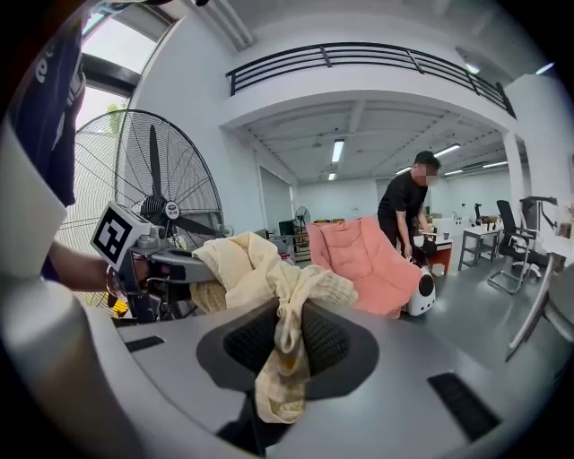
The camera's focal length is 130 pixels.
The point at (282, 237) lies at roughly 2.777 m from the camera.
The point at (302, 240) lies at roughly 4.355 m from the camera.
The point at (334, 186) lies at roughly 5.792 m from the camera.
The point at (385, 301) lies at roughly 0.652 m from the camera.
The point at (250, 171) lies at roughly 2.515 m from the camera.
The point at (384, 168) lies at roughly 5.047 m from the camera.
